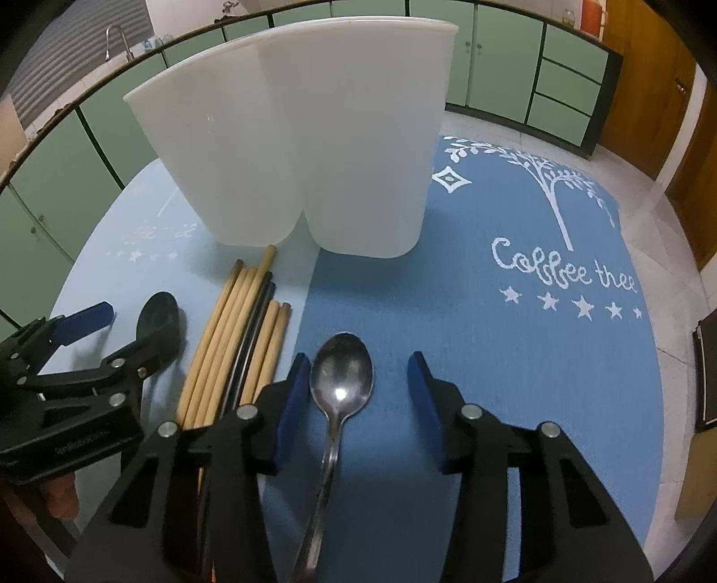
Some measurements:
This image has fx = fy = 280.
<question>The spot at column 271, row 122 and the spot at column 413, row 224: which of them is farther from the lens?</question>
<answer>the spot at column 413, row 224</answer>
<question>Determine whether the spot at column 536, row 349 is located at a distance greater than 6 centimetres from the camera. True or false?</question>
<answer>true</answer>
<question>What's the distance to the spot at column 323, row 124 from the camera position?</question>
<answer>8.7 centimetres</answer>
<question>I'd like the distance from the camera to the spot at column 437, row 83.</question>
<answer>7.1 centimetres</answer>
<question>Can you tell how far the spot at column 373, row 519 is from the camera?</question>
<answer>8.9 centimetres</answer>
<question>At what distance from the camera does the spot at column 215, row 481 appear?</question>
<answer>4.8 centimetres</answer>
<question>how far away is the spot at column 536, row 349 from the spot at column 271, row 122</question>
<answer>16.5 centimetres</answer>
